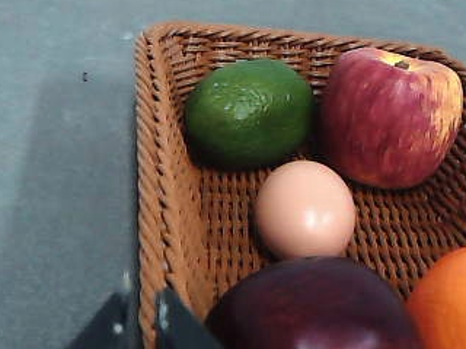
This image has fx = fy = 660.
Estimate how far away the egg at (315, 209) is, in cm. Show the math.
Real size ≈ 4.4 cm
Edges: (255, 209), (356, 209)
Size in the image = 356 - 255 = 101 px
Depth = focal length * real size / size in the image = 660 * 4.4 / 101 = 28.8 cm
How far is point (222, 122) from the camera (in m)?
0.33
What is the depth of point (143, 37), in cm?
37.7
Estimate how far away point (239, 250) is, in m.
0.31
